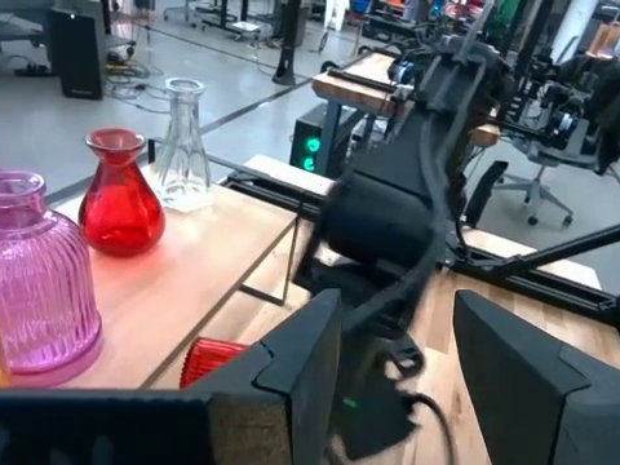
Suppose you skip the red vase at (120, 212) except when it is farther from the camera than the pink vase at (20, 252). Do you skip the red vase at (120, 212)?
No
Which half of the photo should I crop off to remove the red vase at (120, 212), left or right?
Left
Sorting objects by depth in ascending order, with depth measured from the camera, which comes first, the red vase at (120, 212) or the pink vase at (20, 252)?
The pink vase
